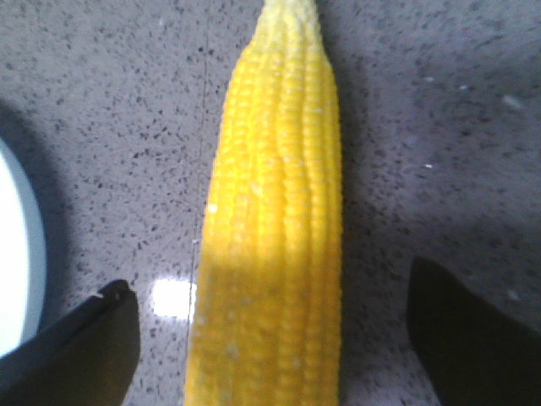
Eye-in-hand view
Looking at the image, the corn is positioned relative to the plate @ 21,227 in this vertical direction: down.
The horizontal direction the corn must move in the image to reach the plate @ 21,227 is left.
Pushing the plate @ 21,227 to the corn moves it, in depth from the camera, closer
